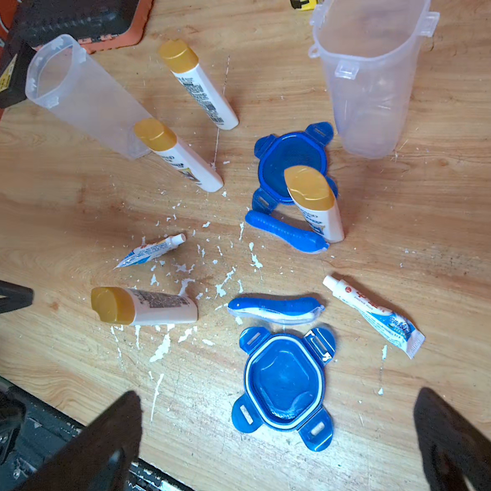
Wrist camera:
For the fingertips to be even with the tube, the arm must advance 14.7 cm.
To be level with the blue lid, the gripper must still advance 13.7 cm.
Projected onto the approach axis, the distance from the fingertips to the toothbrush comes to 17.5 cm.
